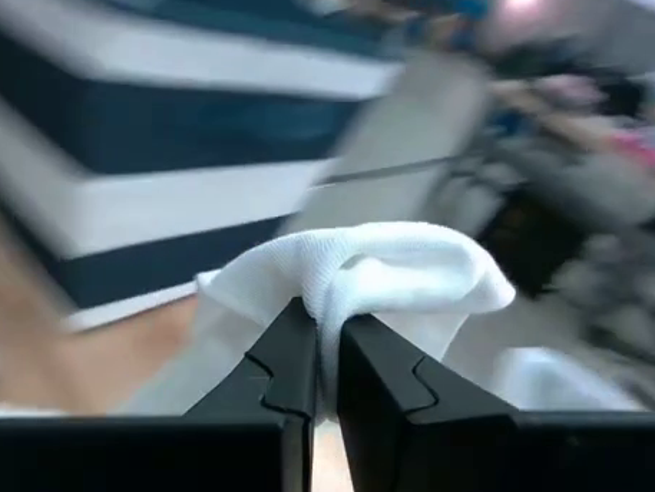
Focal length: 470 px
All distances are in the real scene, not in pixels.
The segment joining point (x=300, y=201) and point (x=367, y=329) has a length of 0.36 m.
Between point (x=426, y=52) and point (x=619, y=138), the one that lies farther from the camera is point (x=426, y=52).
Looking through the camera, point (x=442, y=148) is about 3.98 m away.
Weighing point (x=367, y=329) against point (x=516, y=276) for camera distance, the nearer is point (x=367, y=329).
